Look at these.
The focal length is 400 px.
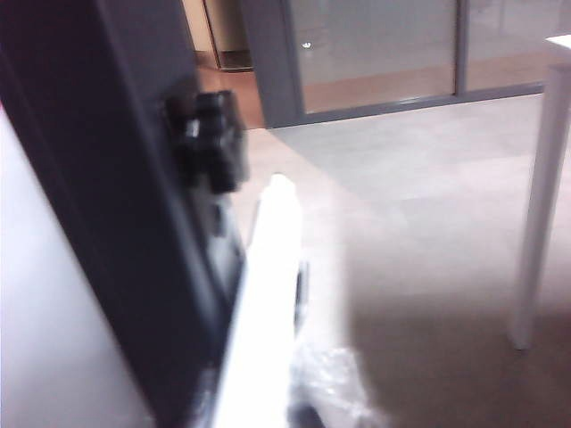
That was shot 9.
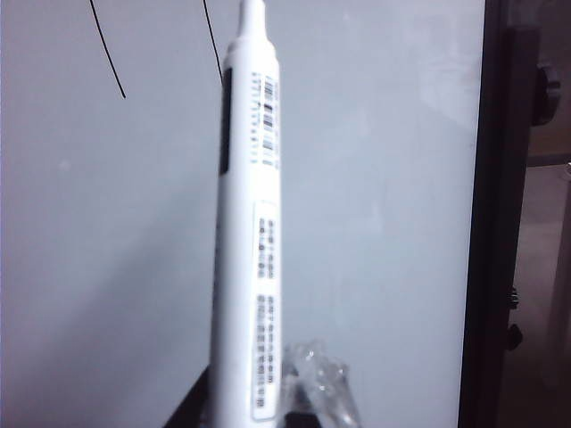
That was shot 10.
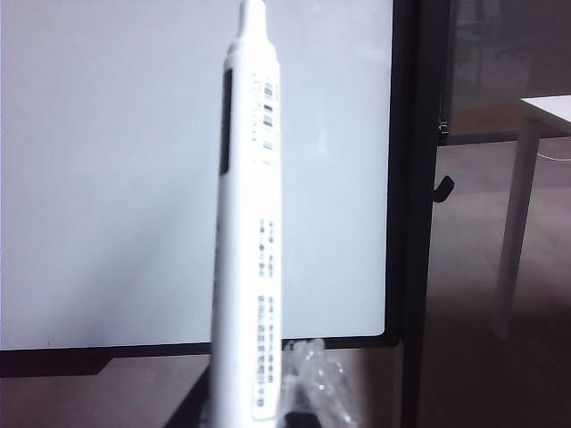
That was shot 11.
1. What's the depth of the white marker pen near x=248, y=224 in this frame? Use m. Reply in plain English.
The white marker pen near x=248, y=224 sits about 0.08 m away.
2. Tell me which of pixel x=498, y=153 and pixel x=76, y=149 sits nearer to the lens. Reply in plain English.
Pixel x=76, y=149 is the nearer one.
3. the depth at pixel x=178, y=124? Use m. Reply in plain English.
Roughly 0.35 m from the viewpoint.
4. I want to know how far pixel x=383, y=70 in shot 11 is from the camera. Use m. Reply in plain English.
Looks like 0.33 m.
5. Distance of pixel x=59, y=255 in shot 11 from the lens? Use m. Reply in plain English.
The depth is 0.42 m.
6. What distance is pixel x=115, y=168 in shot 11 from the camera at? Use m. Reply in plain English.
The depth is 0.37 m.
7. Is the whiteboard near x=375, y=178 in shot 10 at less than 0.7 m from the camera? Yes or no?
yes
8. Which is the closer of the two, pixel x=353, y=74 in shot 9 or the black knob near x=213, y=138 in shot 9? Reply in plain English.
It's the black knob near x=213, y=138 in shot 9.
